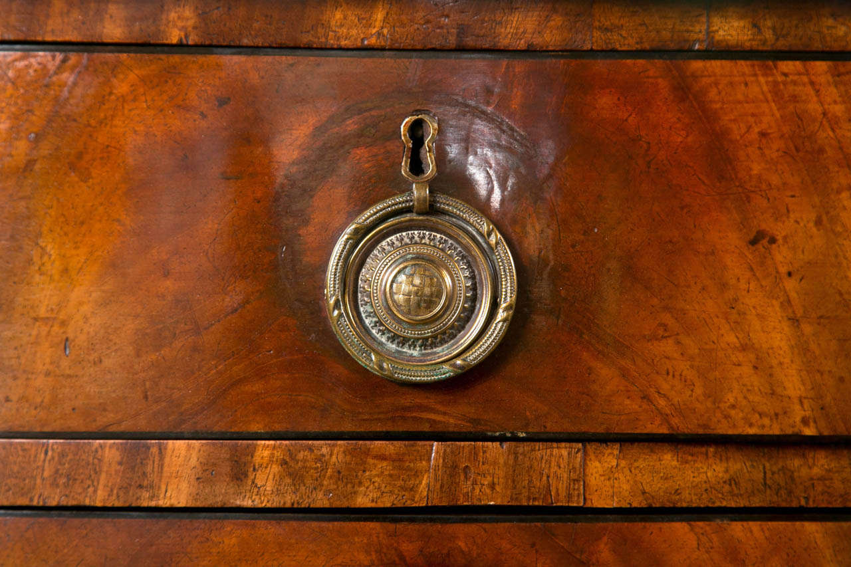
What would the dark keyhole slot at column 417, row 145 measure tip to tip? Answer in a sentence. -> The actual length of the dark keyhole slot at column 417, row 145 is close to 0.6 inches.
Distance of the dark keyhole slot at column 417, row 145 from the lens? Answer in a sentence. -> The camera sees the dark keyhole slot at column 417, row 145 at a depth of 9.4 inches.
